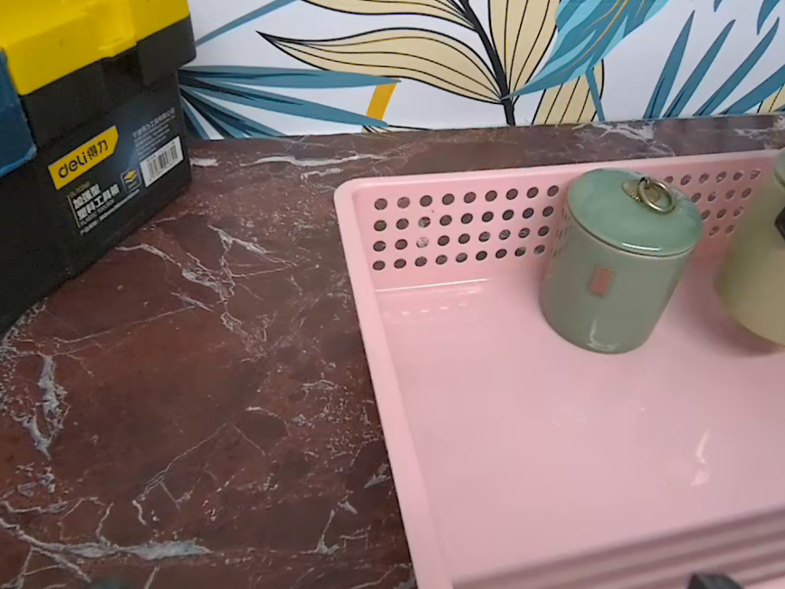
<question>On which side should I place a label so it stays clear of the olive canister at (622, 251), right or left?</question>
<answer>Left.</answer>
<question>Were the olive canister exchanged with an item placed at the very middle of the picture, in which direction, right or left, would the olive canister be carried?</question>
<answer>Left.</answer>
